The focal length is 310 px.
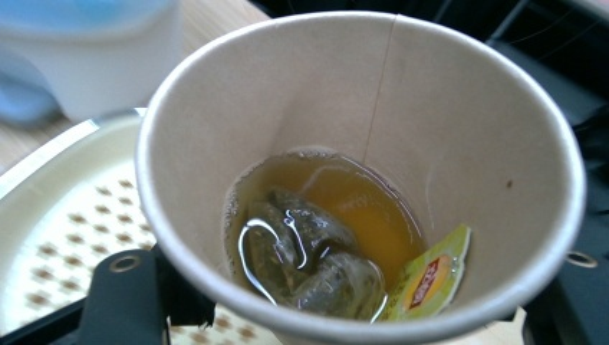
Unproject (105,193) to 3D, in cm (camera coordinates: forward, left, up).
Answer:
(26.5, 16.9, -1.8)

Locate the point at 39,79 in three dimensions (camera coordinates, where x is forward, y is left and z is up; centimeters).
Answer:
(26.2, 22.4, 7.8)

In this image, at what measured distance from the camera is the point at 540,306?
0.062m

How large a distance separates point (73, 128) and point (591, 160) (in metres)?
1.603

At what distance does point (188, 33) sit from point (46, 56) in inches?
7.01

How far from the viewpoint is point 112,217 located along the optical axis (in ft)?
0.838

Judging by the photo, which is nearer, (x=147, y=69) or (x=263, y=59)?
(x=263, y=59)

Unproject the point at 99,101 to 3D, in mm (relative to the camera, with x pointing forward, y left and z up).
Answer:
(288, 190, 66)

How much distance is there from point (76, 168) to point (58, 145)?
0.025 meters

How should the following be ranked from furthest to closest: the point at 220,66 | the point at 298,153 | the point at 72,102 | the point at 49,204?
1. the point at 72,102
2. the point at 49,204
3. the point at 298,153
4. the point at 220,66

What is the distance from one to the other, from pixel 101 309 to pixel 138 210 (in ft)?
0.773

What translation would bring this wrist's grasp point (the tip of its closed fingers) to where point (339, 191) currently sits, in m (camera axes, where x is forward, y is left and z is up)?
(0.048, -0.009, -0.004)

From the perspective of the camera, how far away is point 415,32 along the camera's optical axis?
3.71 inches

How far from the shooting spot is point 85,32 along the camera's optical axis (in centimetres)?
23.4

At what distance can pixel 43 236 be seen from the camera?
0.232m

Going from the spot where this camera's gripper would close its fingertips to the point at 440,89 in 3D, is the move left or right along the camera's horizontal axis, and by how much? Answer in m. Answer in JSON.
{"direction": "right", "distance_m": 0.035}

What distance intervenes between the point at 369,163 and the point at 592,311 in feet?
0.348

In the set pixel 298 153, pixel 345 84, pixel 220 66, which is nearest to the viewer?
pixel 220 66

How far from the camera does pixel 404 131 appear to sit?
0.128 metres

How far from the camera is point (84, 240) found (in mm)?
239

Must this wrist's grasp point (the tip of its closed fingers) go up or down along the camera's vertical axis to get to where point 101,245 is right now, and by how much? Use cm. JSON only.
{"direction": "down", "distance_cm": 5.0}

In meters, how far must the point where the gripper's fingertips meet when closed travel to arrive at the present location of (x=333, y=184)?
0.048

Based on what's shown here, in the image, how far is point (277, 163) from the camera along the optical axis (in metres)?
0.150

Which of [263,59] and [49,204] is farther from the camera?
[49,204]

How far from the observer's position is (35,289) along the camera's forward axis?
0.695 ft

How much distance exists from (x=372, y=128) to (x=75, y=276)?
0.765ft

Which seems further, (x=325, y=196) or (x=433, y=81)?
(x=325, y=196)
